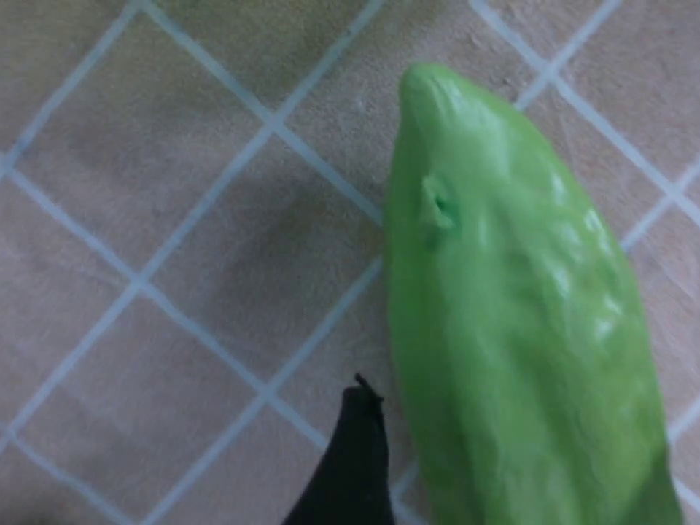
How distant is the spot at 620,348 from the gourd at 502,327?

21 mm

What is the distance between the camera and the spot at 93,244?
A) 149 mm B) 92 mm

A

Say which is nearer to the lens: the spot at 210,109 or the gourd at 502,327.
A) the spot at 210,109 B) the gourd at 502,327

B

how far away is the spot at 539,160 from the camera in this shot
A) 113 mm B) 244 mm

A

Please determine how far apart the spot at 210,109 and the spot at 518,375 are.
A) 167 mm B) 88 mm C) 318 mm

B

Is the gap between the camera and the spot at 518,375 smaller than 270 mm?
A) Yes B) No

A

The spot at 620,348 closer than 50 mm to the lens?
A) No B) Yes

A

